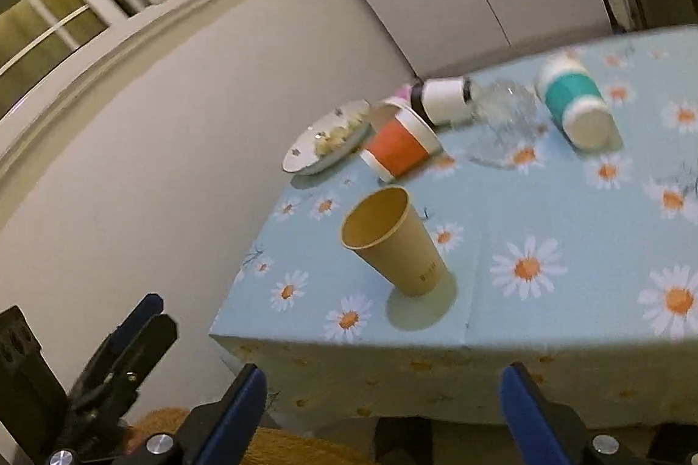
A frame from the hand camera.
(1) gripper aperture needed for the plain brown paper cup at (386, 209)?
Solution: Somewhere near 6cm.
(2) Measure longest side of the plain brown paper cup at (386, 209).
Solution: It's about 10cm long.
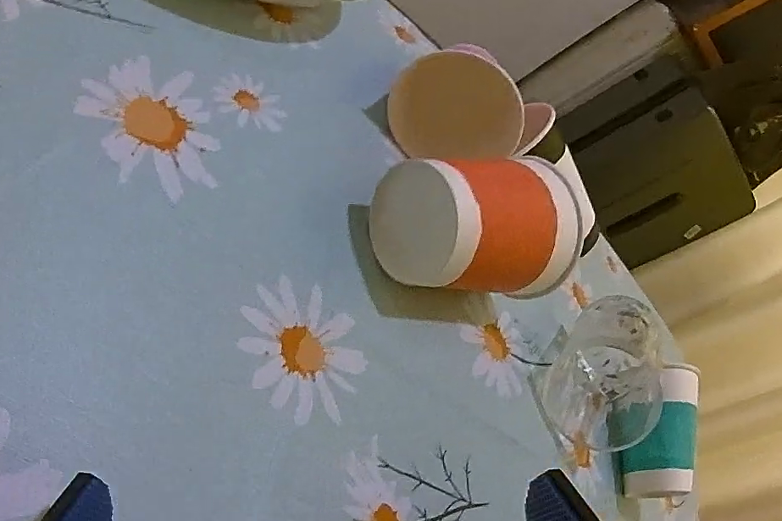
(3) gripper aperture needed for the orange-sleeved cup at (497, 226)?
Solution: Somewhere near 6cm.
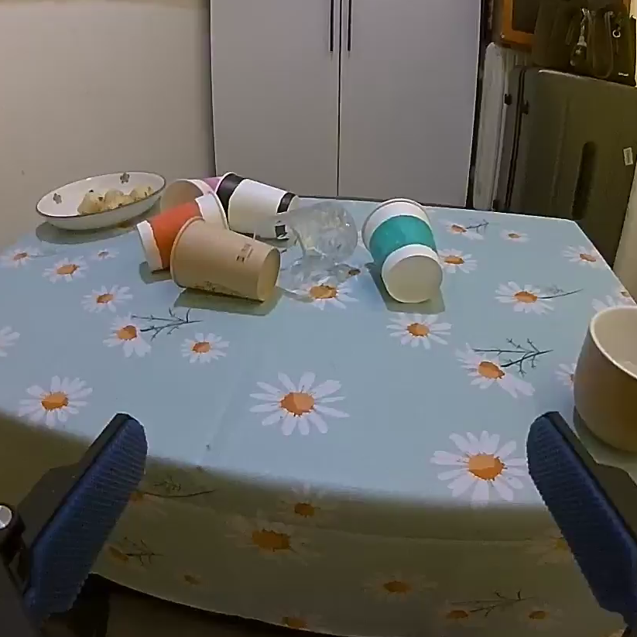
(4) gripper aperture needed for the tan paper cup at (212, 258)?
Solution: Somewhere near 6cm.
